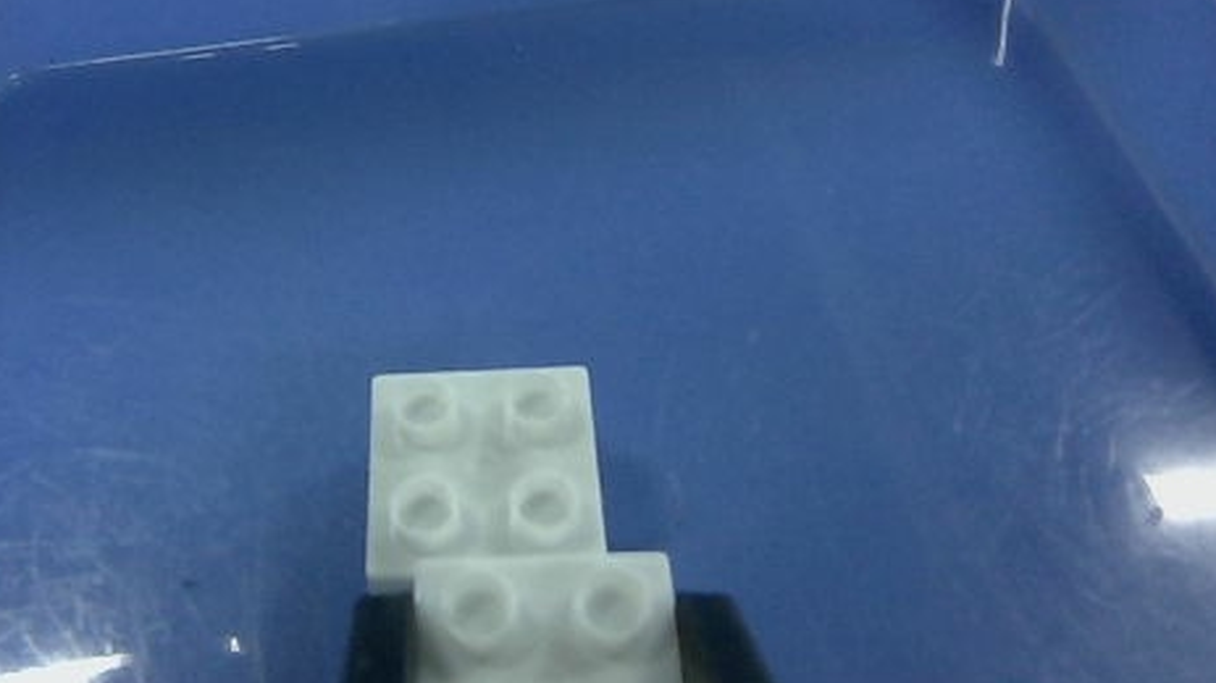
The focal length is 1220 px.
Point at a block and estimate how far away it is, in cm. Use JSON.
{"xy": [481, 461], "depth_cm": 17.6}
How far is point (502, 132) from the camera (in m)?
0.243
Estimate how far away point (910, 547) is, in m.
0.184
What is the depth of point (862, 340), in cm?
20.8
